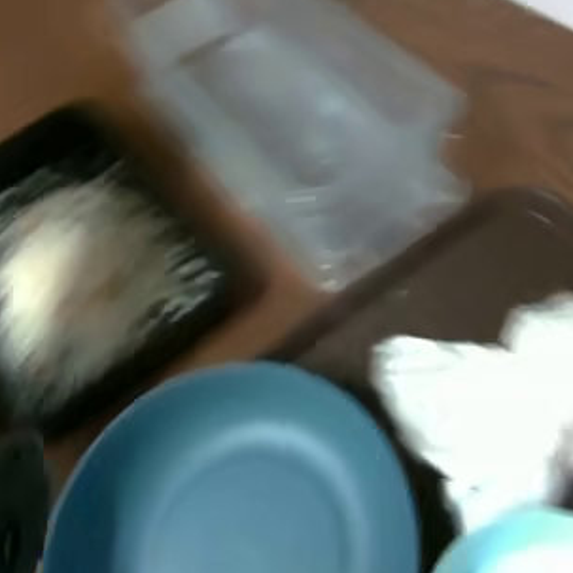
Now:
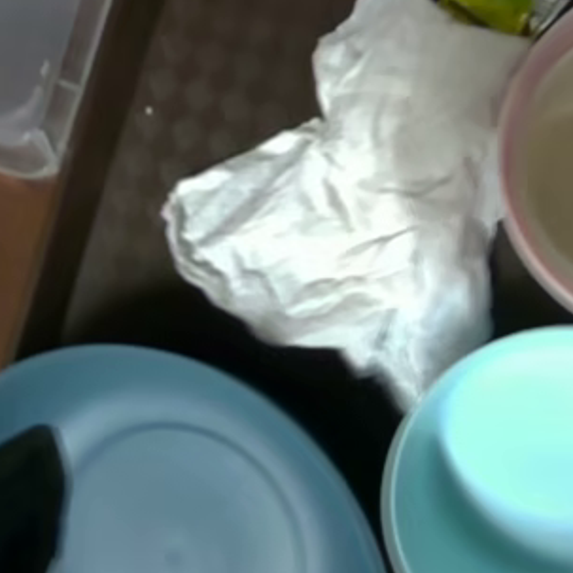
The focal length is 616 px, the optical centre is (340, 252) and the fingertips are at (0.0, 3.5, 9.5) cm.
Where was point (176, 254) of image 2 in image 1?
[374, 371]
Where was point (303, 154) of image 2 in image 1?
[480, 359]
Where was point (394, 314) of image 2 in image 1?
[490, 479]
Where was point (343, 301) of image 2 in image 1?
[465, 452]
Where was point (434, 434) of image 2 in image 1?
out of view
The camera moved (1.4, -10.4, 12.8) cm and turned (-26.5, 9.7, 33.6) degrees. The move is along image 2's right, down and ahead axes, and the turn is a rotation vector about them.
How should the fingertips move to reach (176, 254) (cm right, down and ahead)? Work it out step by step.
In image 1: (374, 371)
Lens distortion: small
Without the rotation = (374, 371) rotated by (26.5, -9.7, -33.6) degrees = (251, 87)
Disparity in y = 87 − 254 = -167 px
Pixels from centre = 87 − 252 = -165 px
Depth = (focal length × move down − pixels from centre × move ahead) ÷ disparity = (616 × (-10.4) − (-165) × 12.8) ÷ (-167) = (-6406.4 − (-2112)) ÷ (-167) = -4294.4 ÷ (-167) = 25.7 cm
Right of the camera = (x − centre x) × depth ÷ focal length = (176 − 340) × 25.7 ÷ 616 = -6.8 cm
Down from the camera = (y − centre y) × depth ÷ focal length = (254 − 252) × 25.7 ÷ 616 = 0.1 cm
From the fingertips = (right, down, depth) − fingertips = (-6.8, 0.1, 25.7) − (0.0, 3.5, 9.5) = (-6.8, -3.4, 16.2) cm
Between the fingers? no
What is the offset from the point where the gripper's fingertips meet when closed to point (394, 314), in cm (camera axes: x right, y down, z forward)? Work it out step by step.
In image 1: (490, 479)
Lens distortion: small
Without the rotation = (490, 479) rotated by (26.5, -9.7, -33.6) degrees = (398, 113)
Disparity in y = 113 − 314 = -201 px
Pixels from centre = 113 − 252 = -139 px
Depth = (focal length × move down − pixels from centre × move ahead) ÷ disparity = (616 × (-10.4) − (-139) × 12.8) ÷ (-201) = (-6406.4 − (-1779.2)) ÷ (-201) = -4627.2 ÷ (-201) = 23.0 cm
Right of the camera = (x − centre x) × depth ÷ focal length = (394 − 340) × 23.0 ÷ 616 = 2.0 cm
Down from the camera = (y − centre y) × depth ÷ focal length = (314 − 252) × 23.0 ÷ 616 = 2.3 cm
From the fingertips = (right, down, depth) − fingertips = (2.0, 2.3, 23.0) − (0.0, 3.5, 9.5) = (2.0, -1.2, 13.5) cm
Between the fingers? no
